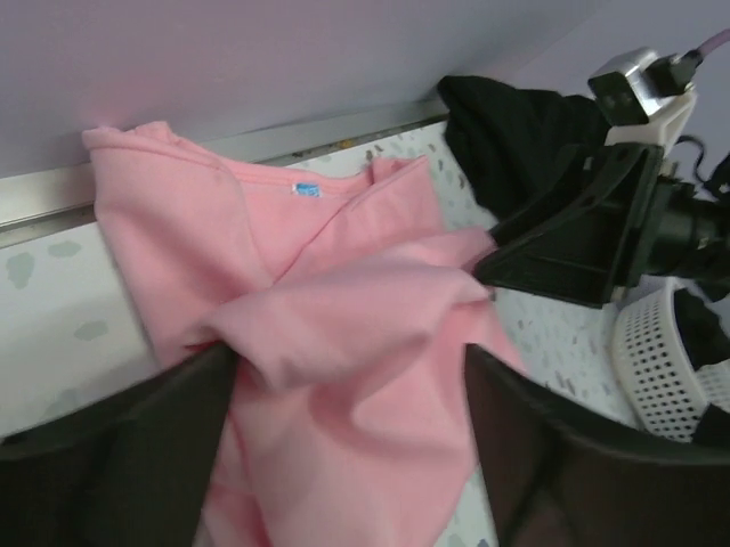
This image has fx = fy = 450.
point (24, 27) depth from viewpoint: 14 centimeters.
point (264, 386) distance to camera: 17 centimeters.
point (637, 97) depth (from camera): 27 centimeters.
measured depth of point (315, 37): 24 centimeters.
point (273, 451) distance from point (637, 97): 28 centimeters.
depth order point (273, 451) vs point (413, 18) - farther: Point (413, 18).
